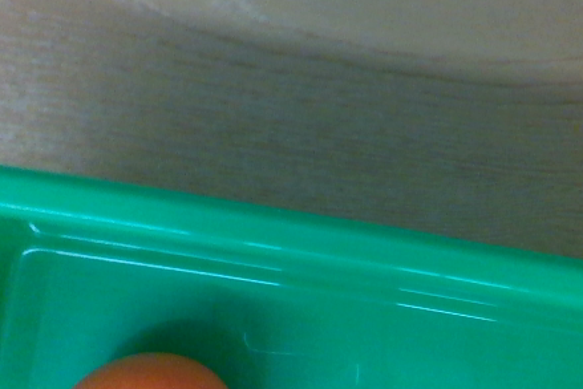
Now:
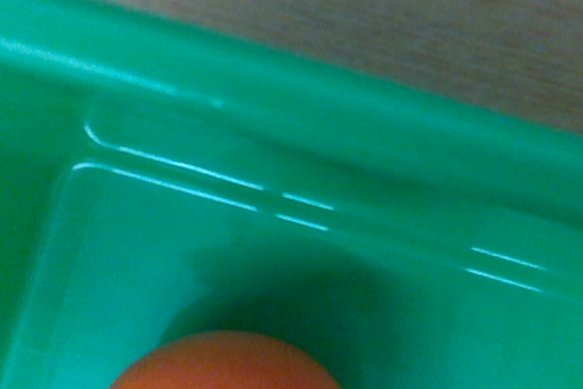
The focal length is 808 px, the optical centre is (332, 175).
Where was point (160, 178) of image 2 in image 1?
[87, 253]
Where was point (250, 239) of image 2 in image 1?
[157, 288]
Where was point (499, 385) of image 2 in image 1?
[346, 369]
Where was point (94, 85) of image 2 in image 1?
[23, 220]
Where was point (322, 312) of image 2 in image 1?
[214, 334]
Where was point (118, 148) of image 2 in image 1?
[59, 235]
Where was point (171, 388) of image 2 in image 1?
out of view
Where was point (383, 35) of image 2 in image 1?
[236, 133]
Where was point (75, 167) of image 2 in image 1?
[25, 252]
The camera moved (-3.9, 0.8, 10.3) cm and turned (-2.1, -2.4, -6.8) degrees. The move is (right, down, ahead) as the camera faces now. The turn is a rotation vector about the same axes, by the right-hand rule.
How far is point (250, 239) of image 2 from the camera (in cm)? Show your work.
In image 1: (157, 288)
Lens distortion: small
With the camera's turn undone = (157, 288) rotated by (2.1, 2.4, 6.8) degrees = (182, 238)
Shift in x = 182 - 250 = -68 px
Pixels from centre = 182 - 332 = -150 px
Depth = (focal length * move right - pixels from centre * move ahead) / shift = (808 * (-3.9) - (-150) * 10.3) / (-68) = (-3151.2 - (-1545)) / (-68) = -1606.2 / (-68) = 23.6 cm
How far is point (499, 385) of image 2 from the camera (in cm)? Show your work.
In image 1: (346, 369)
Lens distortion: small
With the camera's turn undone = (346, 369) rotated by (2.1, 2.4, 6.8) degrees = (358, 340)
Shift in x = 358 - 499 = -141 px
Pixels from centre = 358 - 332 = 26 px
Depth = (focal length * move right - pixels from centre * move ahead) / shift = (808 * (-3.9) - 26 * 10.3) / (-141) = (-3151.2 - 267.8) / (-141) = -3419 / (-141) = 24.2 cm
